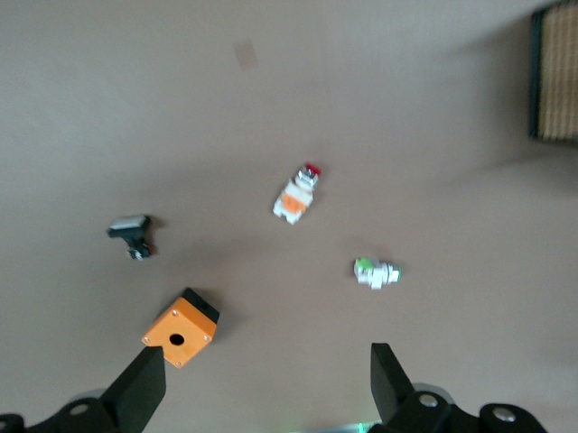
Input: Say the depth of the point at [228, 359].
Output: 23.4 in.
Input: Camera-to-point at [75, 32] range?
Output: 16.9 in.
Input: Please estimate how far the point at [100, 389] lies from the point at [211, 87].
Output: 21.6 in.
